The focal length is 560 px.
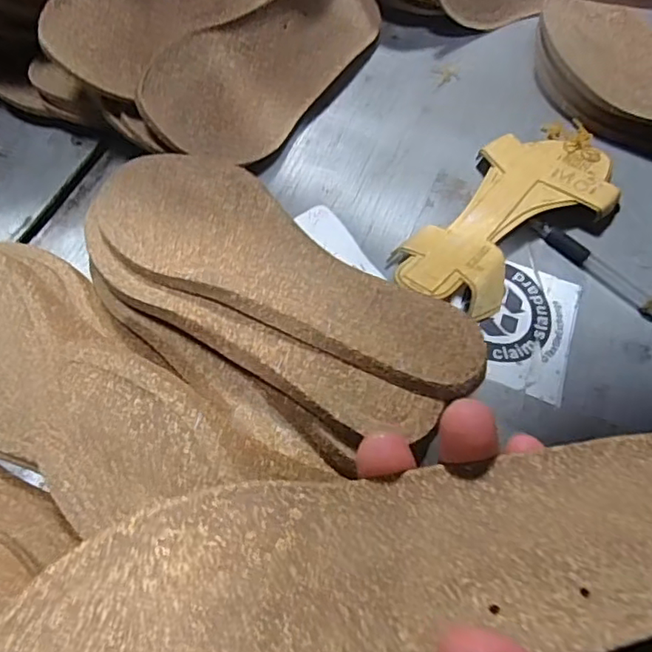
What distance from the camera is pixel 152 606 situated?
17.0cm

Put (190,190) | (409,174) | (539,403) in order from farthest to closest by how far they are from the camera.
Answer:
1. (409,174)
2. (539,403)
3. (190,190)

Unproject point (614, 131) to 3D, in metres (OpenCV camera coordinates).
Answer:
(0.214, -0.146, 0.421)

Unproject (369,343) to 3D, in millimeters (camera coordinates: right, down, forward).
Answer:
(20, 7, 268)

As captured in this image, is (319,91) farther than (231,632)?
Yes

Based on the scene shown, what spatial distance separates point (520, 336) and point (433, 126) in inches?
7.20

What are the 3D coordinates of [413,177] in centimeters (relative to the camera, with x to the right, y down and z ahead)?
(6.4, -11.0, 40.8)

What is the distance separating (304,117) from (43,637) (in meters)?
0.355

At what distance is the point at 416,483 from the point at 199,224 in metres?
0.165

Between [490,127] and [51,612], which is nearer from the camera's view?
[51,612]

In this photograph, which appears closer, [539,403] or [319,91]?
[539,403]

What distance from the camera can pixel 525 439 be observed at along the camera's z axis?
200mm

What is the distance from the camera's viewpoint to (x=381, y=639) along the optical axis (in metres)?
0.165

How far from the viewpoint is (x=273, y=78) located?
0.390 m

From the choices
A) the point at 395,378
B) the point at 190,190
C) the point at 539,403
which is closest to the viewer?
the point at 395,378

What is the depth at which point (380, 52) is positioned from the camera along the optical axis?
0.453 m

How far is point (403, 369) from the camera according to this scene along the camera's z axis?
0.263 m

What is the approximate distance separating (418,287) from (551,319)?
0.097m

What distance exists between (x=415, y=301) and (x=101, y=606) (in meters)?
0.189

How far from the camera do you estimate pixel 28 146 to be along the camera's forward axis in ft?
1.254

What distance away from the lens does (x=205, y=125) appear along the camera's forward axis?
0.337 meters

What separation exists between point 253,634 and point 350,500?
1.99 inches

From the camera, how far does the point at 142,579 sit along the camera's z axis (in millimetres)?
174
